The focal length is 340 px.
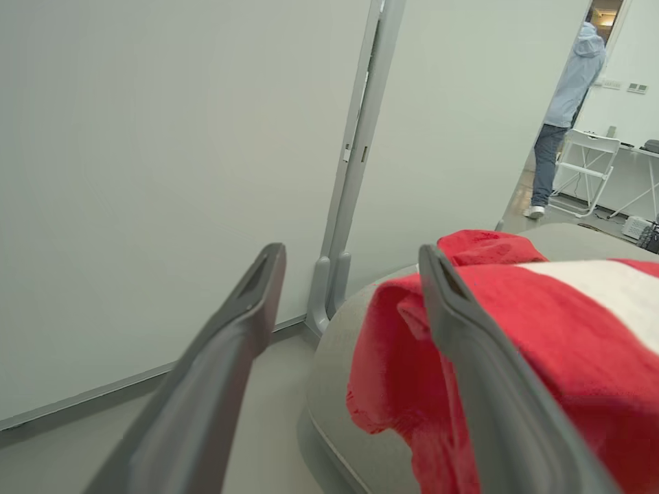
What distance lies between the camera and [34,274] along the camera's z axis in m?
0.426

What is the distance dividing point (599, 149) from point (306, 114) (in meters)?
3.675

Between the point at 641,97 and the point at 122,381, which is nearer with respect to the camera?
the point at 122,381

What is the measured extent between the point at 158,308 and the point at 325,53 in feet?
1.678

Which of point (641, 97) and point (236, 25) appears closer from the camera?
point (236, 25)

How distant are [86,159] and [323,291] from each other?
0.535m

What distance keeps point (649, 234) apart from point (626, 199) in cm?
91.4

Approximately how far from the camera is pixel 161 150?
0.457 m

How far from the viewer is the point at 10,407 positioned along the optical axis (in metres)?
0.477

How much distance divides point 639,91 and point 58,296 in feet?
14.936

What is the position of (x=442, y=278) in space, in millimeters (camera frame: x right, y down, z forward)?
(31, 8, 90)

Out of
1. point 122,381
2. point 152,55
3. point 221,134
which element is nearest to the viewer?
point 152,55

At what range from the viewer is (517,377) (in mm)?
64

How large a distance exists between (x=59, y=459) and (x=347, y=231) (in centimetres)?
65.1

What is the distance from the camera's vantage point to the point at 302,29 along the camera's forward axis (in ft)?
1.650

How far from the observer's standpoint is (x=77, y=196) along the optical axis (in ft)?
1.372

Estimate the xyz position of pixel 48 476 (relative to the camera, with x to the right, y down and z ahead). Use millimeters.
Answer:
(-415, 340, 488)

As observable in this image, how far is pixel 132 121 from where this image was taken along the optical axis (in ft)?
1.373

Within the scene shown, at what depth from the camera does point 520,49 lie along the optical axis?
923 mm

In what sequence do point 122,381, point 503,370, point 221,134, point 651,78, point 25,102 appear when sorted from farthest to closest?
point 651,78
point 122,381
point 221,134
point 25,102
point 503,370

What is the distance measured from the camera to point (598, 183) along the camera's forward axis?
10.438 ft

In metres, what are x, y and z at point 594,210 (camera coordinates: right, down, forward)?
(2.777, -0.376, 3.310)

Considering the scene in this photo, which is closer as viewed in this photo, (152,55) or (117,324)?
(152,55)
